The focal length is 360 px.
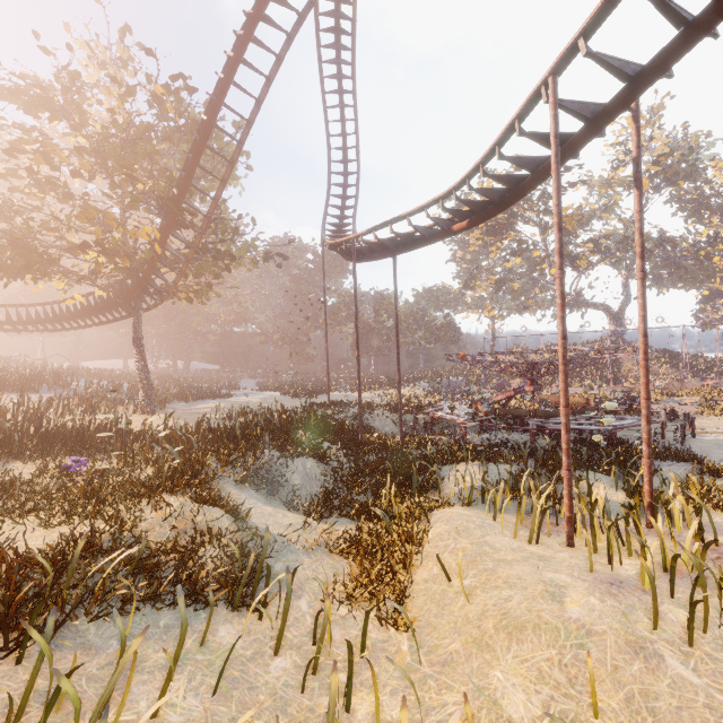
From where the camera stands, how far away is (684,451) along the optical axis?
13445 mm

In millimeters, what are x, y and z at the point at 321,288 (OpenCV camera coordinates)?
(-8355, -15180, 75312)

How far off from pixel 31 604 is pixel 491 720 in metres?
5.33

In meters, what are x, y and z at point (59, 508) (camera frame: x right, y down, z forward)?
(-6.17, 3.01, 7.39)

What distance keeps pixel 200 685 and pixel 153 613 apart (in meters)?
1.39

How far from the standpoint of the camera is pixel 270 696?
169 inches

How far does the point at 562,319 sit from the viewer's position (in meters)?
7.20

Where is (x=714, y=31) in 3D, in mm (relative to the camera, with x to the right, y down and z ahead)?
(6172, -5777, 6320)

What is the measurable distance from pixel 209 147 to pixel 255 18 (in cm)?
501

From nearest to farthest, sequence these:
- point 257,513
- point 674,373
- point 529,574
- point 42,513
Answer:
point 529,574, point 42,513, point 257,513, point 674,373

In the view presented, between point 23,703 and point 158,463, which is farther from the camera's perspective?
point 158,463

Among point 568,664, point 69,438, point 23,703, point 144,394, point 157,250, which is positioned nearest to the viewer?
point 23,703

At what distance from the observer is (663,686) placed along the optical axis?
3.85 meters

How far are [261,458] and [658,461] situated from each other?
14067mm

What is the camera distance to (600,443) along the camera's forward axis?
13414mm

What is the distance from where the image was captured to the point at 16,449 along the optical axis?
11.1 m

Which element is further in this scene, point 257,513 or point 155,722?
point 257,513

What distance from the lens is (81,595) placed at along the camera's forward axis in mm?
4328

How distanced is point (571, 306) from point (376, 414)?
151 ft

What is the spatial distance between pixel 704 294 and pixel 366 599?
80.8m

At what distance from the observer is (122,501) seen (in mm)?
7113

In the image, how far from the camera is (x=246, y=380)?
229 ft

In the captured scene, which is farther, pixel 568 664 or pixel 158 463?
pixel 158 463
